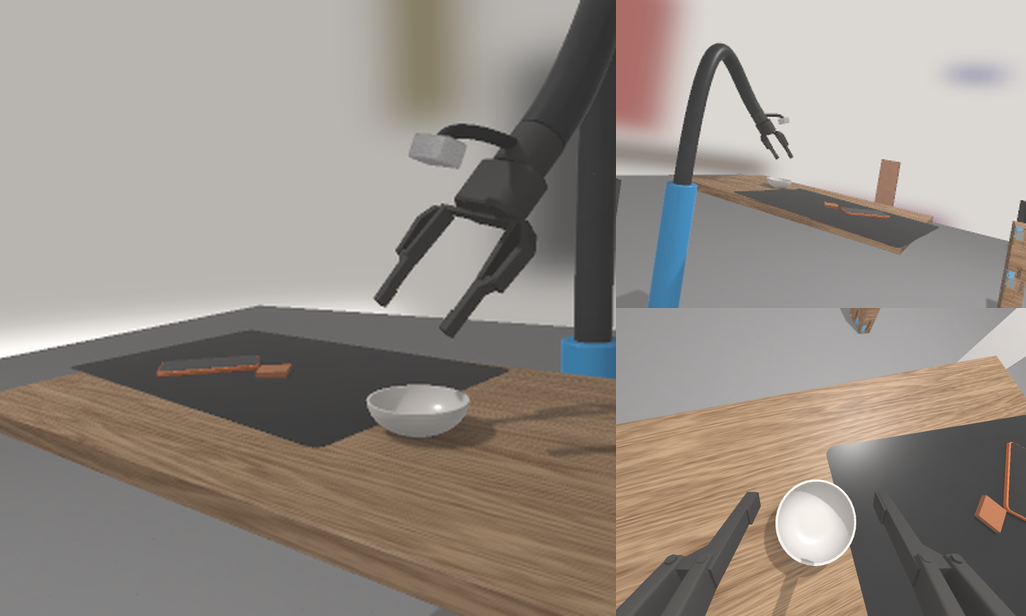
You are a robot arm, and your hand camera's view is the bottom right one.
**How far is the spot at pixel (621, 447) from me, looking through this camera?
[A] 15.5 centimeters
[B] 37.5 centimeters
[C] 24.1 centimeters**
[C]

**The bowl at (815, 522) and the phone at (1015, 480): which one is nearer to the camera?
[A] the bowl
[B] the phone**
[A]

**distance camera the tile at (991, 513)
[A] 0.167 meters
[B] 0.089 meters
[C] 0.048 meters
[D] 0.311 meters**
[D]

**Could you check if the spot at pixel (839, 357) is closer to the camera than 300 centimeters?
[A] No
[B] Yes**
[B]

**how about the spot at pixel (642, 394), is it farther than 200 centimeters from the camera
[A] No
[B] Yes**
[A]

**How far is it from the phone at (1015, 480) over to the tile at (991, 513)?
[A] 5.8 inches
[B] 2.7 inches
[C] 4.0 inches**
[C]

